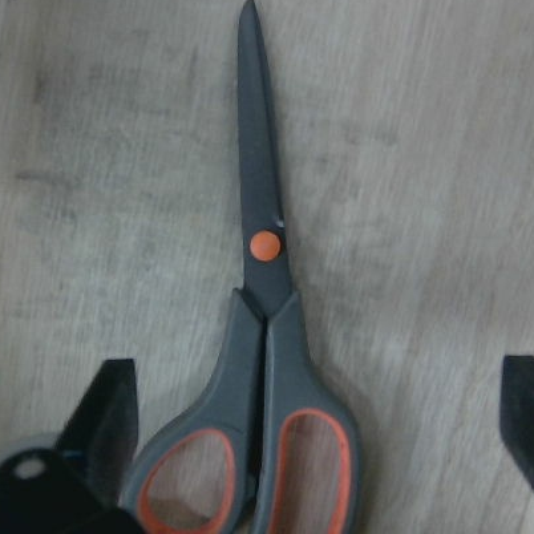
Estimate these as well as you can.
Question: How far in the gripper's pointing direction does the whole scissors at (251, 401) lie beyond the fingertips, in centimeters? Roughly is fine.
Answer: Roughly 4 centimeters.

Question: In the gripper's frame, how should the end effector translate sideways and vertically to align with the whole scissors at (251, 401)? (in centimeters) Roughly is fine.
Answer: It's 2 centimeters to the left and 3 centimeters down.

